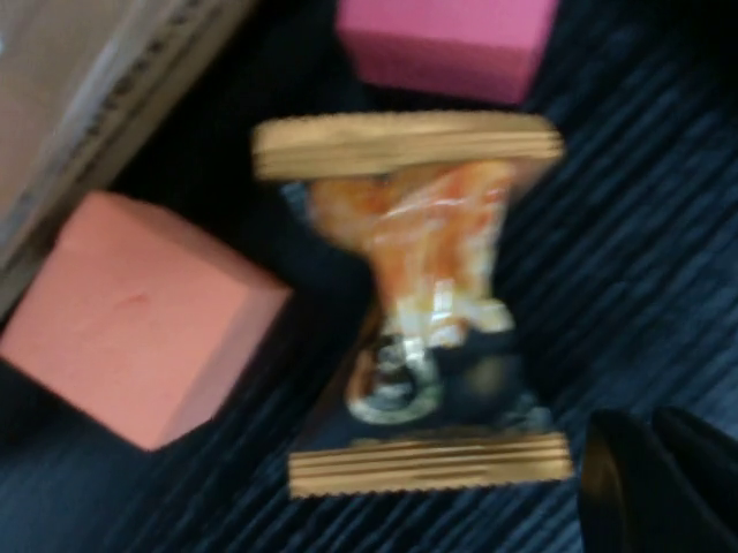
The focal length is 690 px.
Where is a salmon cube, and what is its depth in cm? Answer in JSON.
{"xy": [140, 317], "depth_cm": 12.6}
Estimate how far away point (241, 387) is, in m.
0.169
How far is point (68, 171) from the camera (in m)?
0.138
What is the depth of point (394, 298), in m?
0.125
